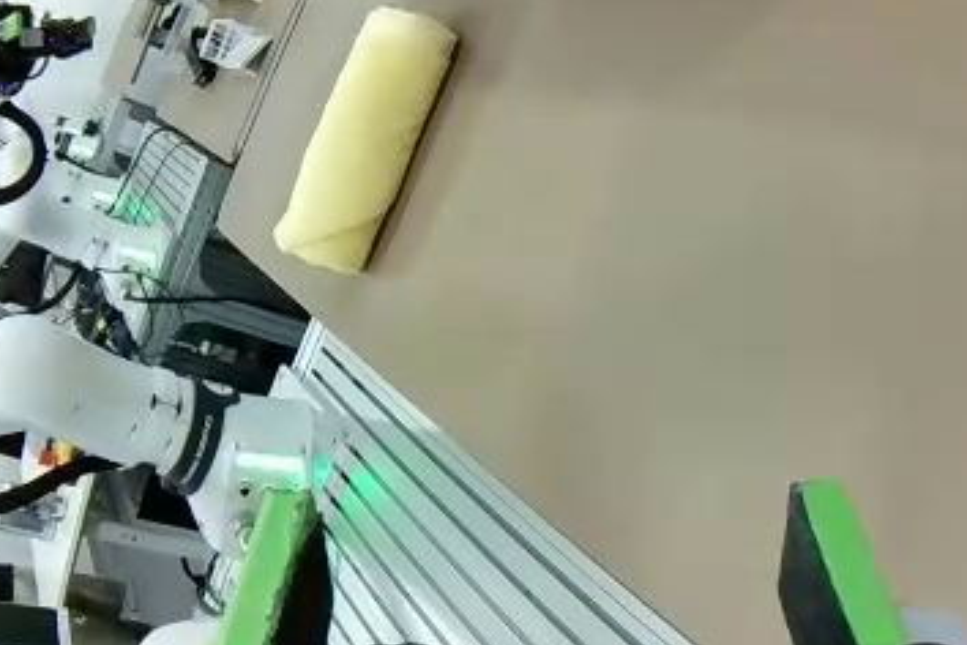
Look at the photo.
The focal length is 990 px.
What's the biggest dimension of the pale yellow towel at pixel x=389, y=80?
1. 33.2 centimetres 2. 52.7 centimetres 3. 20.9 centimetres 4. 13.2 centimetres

3.

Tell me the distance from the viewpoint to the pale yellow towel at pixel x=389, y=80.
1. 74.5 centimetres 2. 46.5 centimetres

1.

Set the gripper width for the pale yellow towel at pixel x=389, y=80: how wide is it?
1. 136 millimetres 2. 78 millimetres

2.

